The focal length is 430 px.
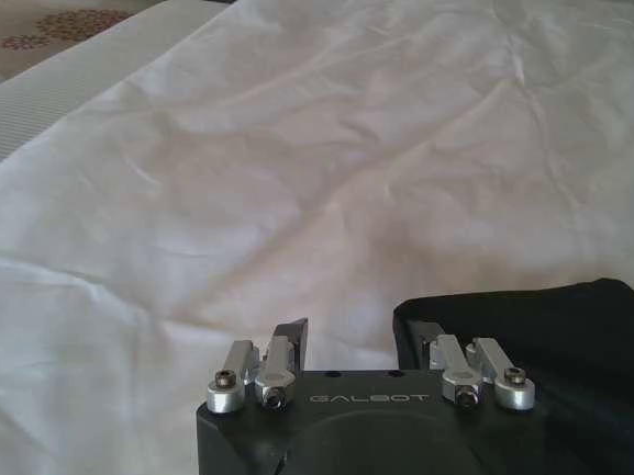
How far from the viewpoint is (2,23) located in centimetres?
227.2

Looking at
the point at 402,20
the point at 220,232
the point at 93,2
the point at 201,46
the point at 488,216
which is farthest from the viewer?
the point at 93,2

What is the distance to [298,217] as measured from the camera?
12.89 inches

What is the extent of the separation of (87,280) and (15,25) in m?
2.706

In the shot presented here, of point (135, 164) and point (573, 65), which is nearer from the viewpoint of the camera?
point (135, 164)

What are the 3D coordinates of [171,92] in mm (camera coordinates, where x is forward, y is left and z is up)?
(447, 148, 149)

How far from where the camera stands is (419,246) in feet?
1.037

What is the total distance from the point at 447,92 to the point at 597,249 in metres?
0.292

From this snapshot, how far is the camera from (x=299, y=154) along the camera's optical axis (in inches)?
15.58

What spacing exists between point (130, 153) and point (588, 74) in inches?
27.56

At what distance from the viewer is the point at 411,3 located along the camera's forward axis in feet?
2.910

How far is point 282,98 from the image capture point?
474 mm

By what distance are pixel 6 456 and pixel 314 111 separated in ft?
1.249

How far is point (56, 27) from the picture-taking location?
7.568ft

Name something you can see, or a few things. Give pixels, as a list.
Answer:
- cloth [552,338]

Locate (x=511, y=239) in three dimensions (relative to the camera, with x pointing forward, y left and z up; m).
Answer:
(0.335, -0.153, -0.002)

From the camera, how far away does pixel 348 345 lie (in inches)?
9.69

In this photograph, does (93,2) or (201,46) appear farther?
(93,2)
